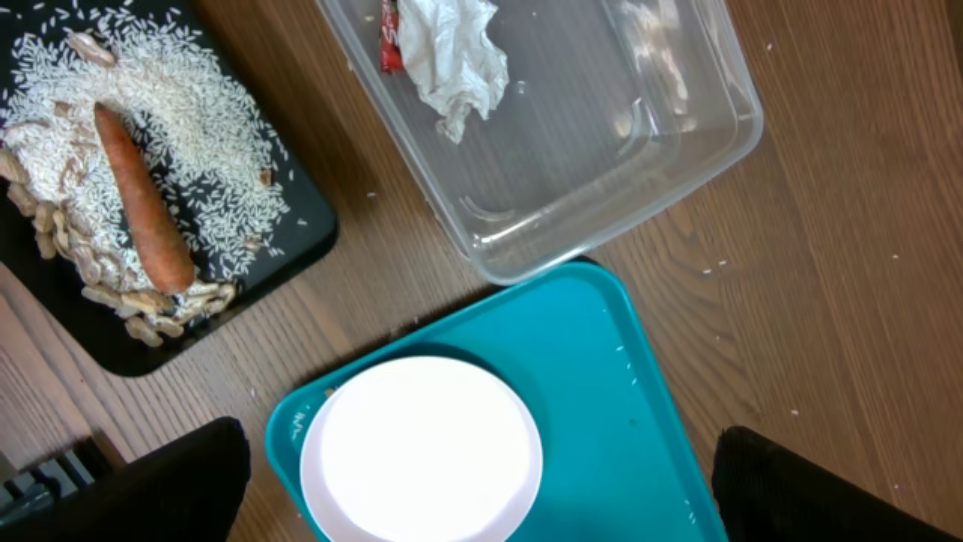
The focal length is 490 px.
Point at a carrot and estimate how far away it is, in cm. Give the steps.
Position in the image: (158, 241)
Endpoints: (95, 116), (182, 291)
Size in the image = sqrt((182 - 95)**2 + (291 - 116)**2) = 195 px
Actual size ~ 12.3 cm
Depth = focal length * actual size / size in the image = 490 * 12.3 / 195 = 30.9 cm
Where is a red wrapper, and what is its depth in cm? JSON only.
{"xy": [393, 65], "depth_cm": 32.1}
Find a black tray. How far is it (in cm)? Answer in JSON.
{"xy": [92, 322], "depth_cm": 33.2}
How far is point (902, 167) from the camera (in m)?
0.406
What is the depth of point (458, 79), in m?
0.300
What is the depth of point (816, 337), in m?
0.427
